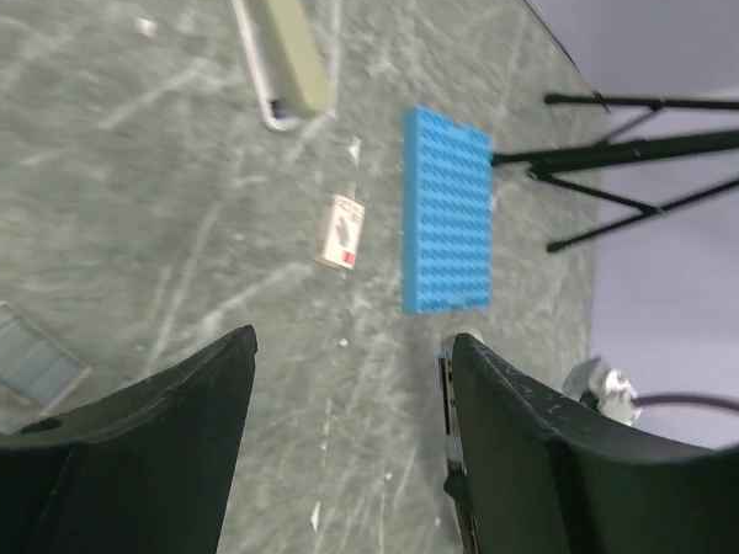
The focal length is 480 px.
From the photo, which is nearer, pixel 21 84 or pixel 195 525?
pixel 195 525

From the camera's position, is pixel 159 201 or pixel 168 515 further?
pixel 159 201

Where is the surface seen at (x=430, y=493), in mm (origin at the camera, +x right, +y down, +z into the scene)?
(63, 222, 491)

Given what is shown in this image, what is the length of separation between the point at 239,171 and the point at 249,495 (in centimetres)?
22.6

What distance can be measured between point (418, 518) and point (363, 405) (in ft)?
0.50

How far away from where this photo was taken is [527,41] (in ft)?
2.10

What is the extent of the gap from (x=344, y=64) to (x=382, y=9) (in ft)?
0.26

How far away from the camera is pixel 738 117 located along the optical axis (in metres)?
0.74

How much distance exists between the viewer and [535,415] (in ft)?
0.27

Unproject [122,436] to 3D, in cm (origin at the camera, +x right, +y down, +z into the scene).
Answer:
(-3.7, 2.4, 7.1)

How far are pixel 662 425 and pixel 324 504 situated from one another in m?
0.64

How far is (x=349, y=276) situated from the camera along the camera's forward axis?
1.327 feet

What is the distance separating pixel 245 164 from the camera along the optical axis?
0.33 metres

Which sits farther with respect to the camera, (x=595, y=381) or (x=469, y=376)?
(x=595, y=381)

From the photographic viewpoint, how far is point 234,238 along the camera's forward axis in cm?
32.7

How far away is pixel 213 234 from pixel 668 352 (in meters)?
0.77

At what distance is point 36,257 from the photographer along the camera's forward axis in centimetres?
24.4

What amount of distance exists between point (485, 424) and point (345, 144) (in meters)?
0.33

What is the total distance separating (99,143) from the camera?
26.5 centimetres

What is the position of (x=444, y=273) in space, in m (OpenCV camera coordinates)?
(0.072, -0.003, 0.468)

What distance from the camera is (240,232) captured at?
33.0 centimetres

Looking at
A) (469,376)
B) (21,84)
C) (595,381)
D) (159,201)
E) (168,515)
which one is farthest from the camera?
(595,381)

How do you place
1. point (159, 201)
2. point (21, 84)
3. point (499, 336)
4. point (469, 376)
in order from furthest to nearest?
point (499, 336) > point (159, 201) > point (21, 84) > point (469, 376)
